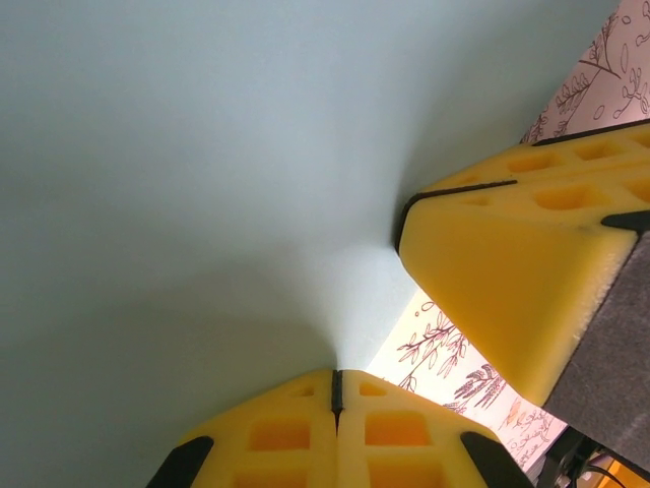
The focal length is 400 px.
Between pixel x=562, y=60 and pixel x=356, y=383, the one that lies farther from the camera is pixel x=562, y=60.
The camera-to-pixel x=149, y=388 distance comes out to 6.5 cm.
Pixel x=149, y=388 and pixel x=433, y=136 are 7.2 cm apart.
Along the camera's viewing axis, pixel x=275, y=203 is 6.6 cm out.
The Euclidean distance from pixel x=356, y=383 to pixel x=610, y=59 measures 12.4 cm.
